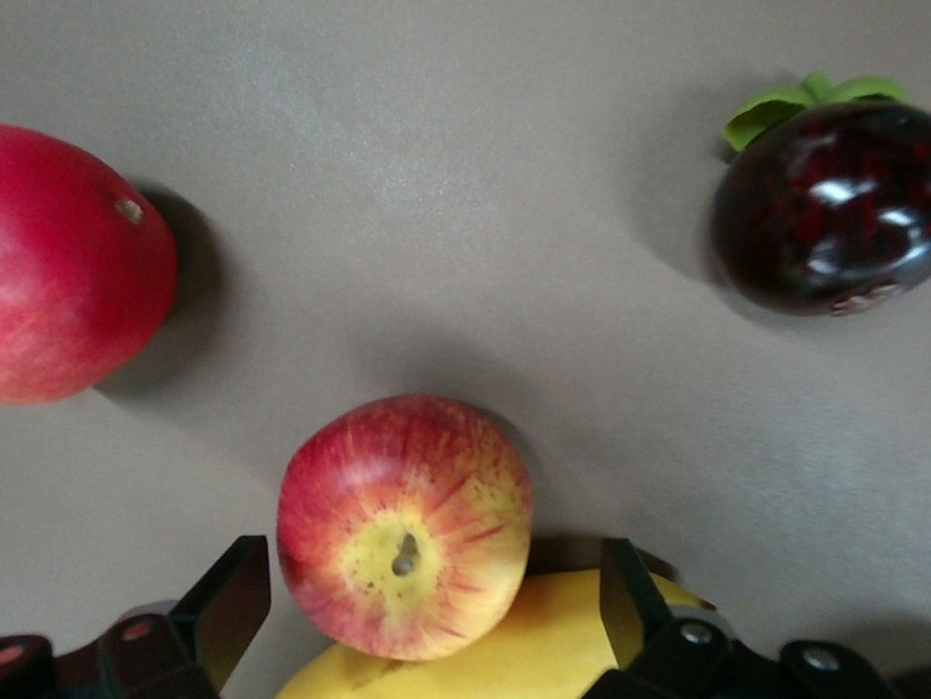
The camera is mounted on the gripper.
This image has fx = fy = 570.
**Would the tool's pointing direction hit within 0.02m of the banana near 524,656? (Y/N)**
N

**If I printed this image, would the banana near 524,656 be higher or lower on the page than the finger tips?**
lower

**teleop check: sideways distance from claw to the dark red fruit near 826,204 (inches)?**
3.9in to the right

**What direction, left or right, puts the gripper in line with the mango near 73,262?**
left

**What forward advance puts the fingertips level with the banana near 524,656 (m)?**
0.005m

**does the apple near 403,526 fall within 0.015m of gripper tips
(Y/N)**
N

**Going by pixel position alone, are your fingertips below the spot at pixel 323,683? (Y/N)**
N

